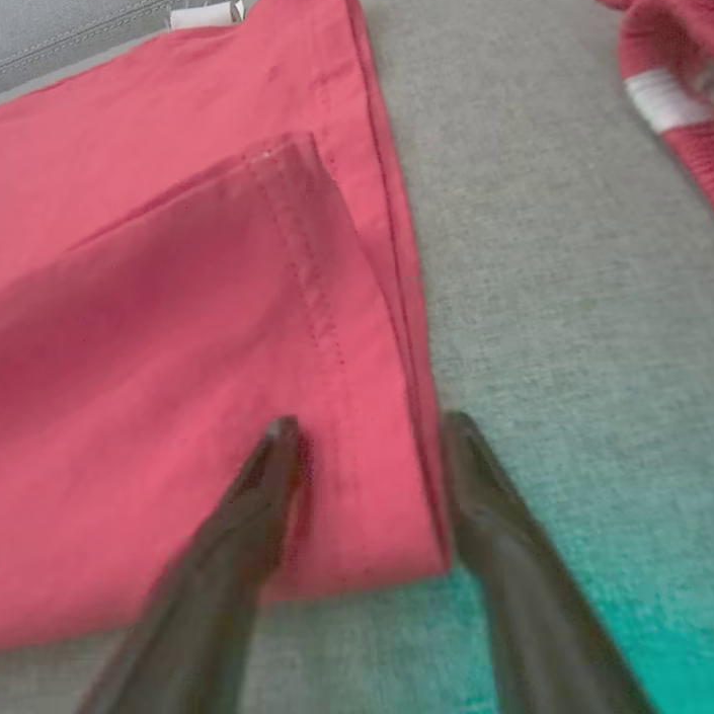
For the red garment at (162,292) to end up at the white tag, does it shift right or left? Right
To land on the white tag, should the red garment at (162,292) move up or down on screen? Up
